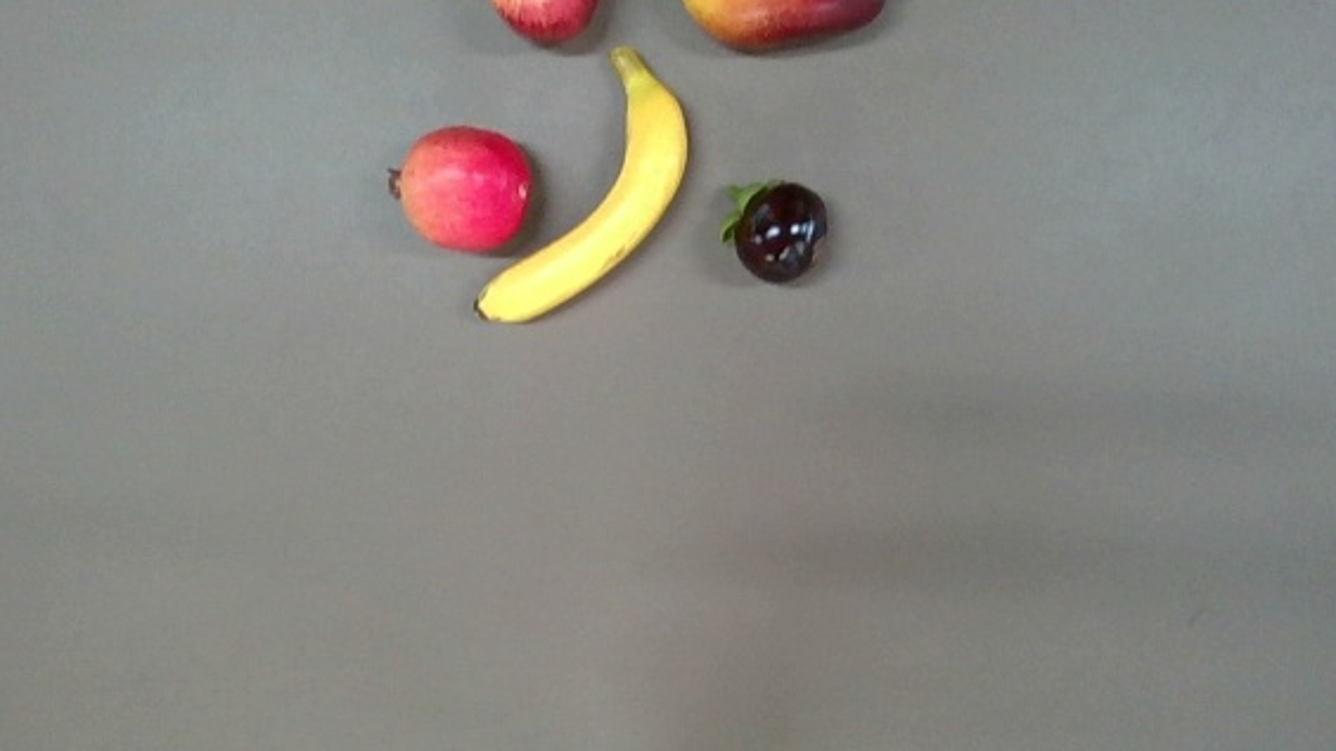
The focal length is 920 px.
<question>Moving a pointer leftward across the image, is the smooth pinkish-red round fruit located at (463, 183) reached after the small dark fruit located at (778, 228)?
A) no
B) yes</question>
<answer>B)</answer>
<question>For a person facing the camera, which one is on their right, the smooth pinkish-red round fruit located at (463, 183) or the small dark fruit located at (778, 228)?
A) the small dark fruit
B) the smooth pinkish-red round fruit</question>
<answer>B)</answer>
